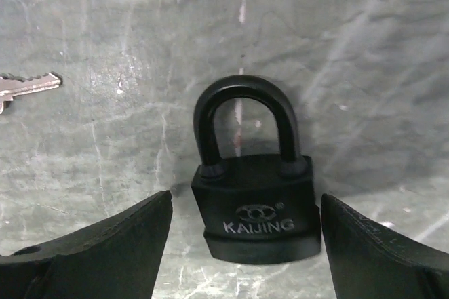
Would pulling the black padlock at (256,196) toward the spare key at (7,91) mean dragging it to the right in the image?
no

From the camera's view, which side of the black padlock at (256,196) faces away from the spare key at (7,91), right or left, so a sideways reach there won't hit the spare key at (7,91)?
right

